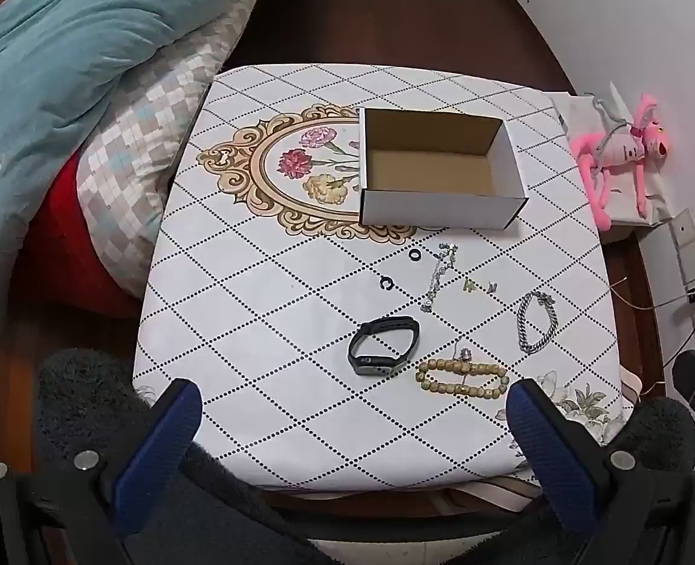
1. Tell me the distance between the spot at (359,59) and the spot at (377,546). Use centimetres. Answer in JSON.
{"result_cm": 141.0}
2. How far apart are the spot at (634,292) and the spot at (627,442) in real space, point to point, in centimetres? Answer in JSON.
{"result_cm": 75.8}
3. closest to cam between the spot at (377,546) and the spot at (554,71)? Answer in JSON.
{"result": "spot at (377,546)"}
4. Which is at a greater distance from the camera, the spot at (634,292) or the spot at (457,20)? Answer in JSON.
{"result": "spot at (457,20)"}
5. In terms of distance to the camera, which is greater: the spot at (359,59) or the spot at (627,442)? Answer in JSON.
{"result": "spot at (359,59)"}
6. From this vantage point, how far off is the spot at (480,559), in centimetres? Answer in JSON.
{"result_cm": 27.2}
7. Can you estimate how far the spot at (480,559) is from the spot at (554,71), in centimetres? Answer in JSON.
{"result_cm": 161.7}
